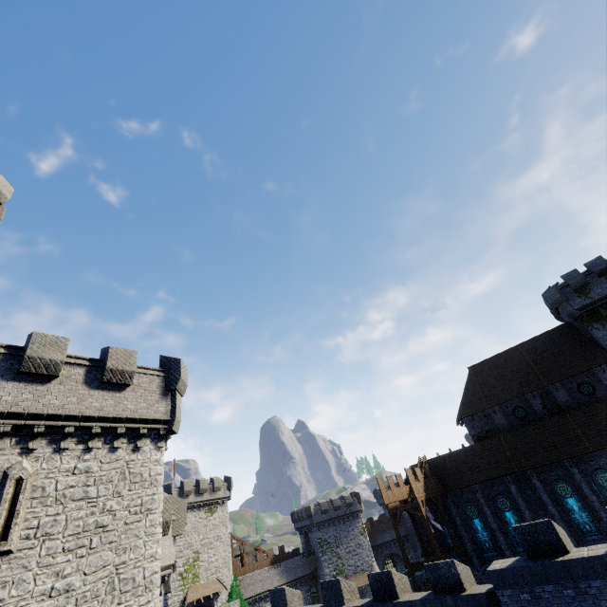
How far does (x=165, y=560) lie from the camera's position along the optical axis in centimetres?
1712

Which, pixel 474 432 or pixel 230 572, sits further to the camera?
pixel 230 572

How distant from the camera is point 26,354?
40.9 ft

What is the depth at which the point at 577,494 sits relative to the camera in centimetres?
2480

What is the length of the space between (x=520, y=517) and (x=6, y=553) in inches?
1371

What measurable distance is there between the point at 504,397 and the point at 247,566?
4593 cm

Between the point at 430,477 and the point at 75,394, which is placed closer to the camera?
the point at 75,394

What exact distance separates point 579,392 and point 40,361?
41.0 metres

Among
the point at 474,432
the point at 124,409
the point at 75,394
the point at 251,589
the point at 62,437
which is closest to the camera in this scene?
the point at 62,437

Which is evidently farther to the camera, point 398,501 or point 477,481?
point 477,481

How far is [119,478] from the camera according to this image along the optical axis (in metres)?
13.2

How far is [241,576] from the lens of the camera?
4634 centimetres

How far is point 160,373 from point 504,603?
17.4 metres

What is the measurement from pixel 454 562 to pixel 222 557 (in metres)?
44.9

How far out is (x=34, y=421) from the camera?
12.0 m

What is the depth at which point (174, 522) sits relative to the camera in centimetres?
1911

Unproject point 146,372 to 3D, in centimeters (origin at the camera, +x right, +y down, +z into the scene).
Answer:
(-839, 367, 1622)

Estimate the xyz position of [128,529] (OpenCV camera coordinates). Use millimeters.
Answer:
(-7203, 9311, 12492)

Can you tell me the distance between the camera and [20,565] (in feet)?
32.8

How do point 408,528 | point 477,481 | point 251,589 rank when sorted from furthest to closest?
point 408,528 → point 251,589 → point 477,481

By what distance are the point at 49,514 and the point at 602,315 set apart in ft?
140

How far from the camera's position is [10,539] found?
33.0ft

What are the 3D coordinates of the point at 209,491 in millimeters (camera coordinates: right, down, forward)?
(-14643, 29213, 47094)
